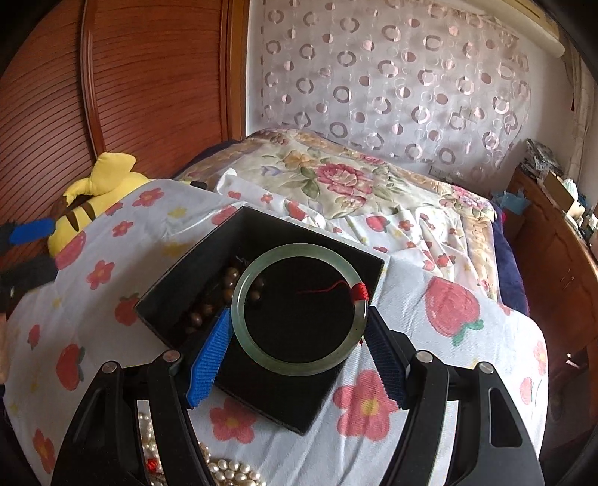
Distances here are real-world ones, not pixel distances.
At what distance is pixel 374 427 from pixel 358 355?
6.1cm

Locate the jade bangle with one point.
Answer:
[299, 312]

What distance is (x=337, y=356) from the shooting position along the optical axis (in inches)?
3.94

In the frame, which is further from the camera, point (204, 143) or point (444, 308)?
point (204, 143)

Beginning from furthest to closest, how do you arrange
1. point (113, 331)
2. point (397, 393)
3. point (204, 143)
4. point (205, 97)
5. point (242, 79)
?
point (242, 79)
point (204, 143)
point (205, 97)
point (113, 331)
point (397, 393)

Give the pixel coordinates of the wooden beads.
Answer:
[234, 275]

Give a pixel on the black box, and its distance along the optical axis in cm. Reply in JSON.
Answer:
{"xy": [179, 295], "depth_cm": 15.5}

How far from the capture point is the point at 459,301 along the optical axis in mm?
202

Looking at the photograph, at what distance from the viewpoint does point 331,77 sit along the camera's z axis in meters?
1.440

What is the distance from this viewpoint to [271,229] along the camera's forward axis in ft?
0.617

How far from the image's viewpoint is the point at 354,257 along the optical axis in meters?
0.164

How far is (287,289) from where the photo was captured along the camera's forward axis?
0.193 m

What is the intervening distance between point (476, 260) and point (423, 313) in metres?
0.669

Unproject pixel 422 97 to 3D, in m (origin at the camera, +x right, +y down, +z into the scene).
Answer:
(0.940, -1.163, 1.255)

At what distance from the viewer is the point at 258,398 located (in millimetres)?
136

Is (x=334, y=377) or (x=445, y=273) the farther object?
(x=445, y=273)

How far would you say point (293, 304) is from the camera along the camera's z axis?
0.185 meters

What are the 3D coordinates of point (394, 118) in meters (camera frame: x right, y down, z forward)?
(0.759, -1.047, 1.474)

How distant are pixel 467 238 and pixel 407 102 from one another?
4.153ft

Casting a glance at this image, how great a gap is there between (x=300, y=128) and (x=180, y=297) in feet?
6.717
